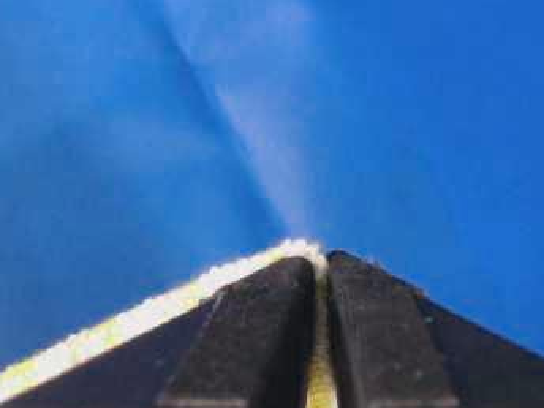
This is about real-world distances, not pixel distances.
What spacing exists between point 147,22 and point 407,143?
0.09 m

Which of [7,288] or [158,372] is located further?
[7,288]

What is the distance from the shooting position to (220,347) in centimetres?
10.6

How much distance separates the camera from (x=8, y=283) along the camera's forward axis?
1.020 feet

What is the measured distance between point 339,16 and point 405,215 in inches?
2.74

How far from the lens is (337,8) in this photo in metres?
0.33

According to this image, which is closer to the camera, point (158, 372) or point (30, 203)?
point (158, 372)

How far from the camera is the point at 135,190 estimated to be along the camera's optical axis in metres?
0.32

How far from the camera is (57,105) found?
0.33 metres

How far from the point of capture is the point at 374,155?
0.32m

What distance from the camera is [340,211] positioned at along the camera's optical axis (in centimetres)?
31.4

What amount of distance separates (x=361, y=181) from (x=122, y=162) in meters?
0.07

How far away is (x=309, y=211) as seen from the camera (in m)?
0.31

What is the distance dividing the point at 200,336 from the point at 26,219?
216 millimetres

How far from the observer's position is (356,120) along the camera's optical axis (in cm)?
32.3

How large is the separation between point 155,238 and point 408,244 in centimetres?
7.7

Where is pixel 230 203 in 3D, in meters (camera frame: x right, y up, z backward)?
(-0.013, 0.000, -0.316)

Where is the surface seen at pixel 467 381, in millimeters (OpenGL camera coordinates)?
(18, -16, -92)

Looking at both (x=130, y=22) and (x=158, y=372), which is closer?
(x=158, y=372)

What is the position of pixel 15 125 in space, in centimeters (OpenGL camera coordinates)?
(-7.9, 2.4, -32.5)

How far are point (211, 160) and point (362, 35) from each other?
64mm
